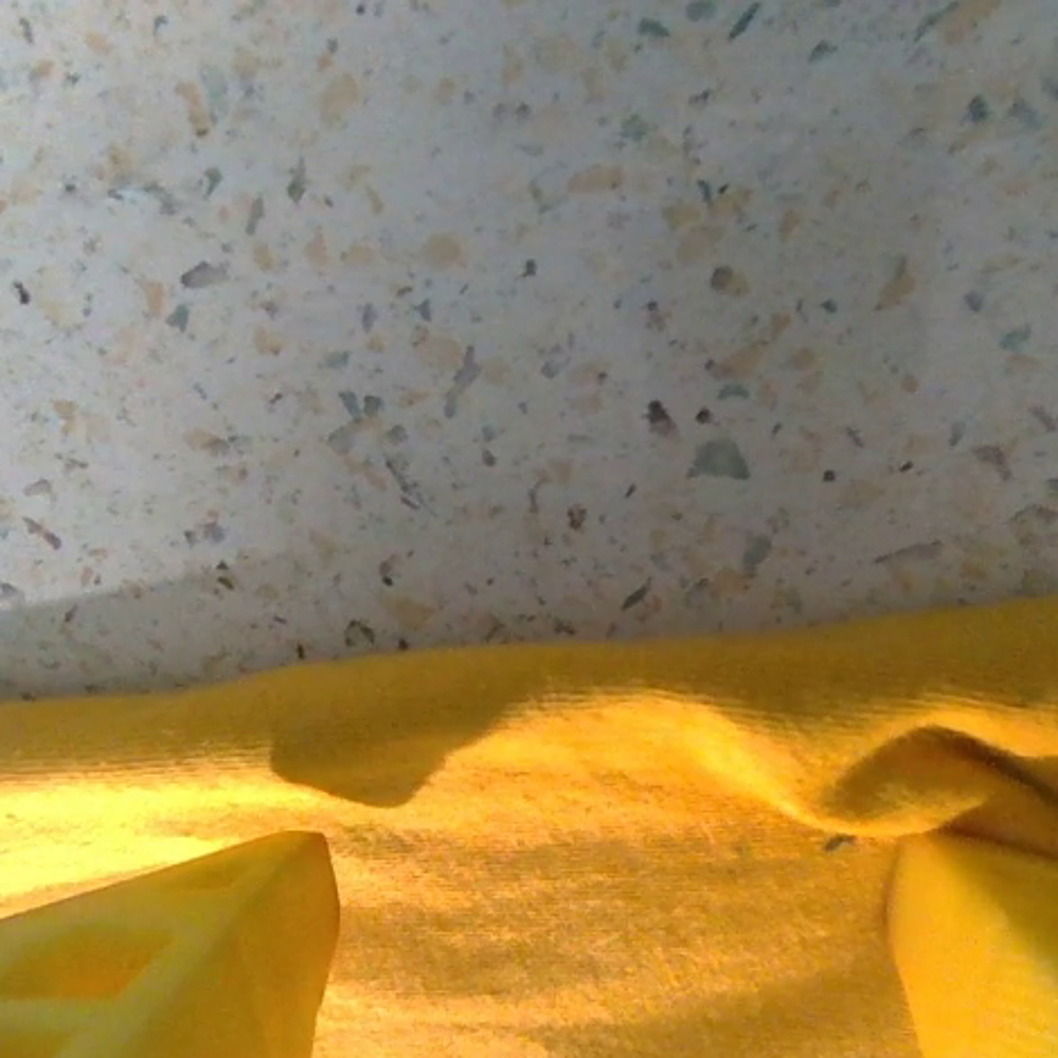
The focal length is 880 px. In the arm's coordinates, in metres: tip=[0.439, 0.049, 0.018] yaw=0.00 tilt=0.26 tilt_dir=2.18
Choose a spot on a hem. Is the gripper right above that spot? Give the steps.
Hem: at (599, 671)
Where the gripper would land: (619, 858)
Error right in the image ~ -0.001 m
Error up in the image ~ 0.023 m
Image right, in the arm's axes = (cos(yaw), sin(yaw)) = (cos(0.00), sin(0.00)) = (1.000, 0.000)
Image up, in the arm's axes = (-sin(yaw), cos(yaw)) = (0.000, 1.000)
Move = error right * image right + error up * image up = -0.001 * (1.000, 0.000) + 0.023 * (0.000, 1.000) = (-0.001, 0.023) m
Target = tip + move = (0.439, 0.049) + (-0.001, 0.023) = (0.438, 0.072) m
Distance to move = sqrt((-0.001)**2 + 0.023**2) = 0.023 m
Lined up (within 0.02 m)? 0.023 >= 0.02, so no
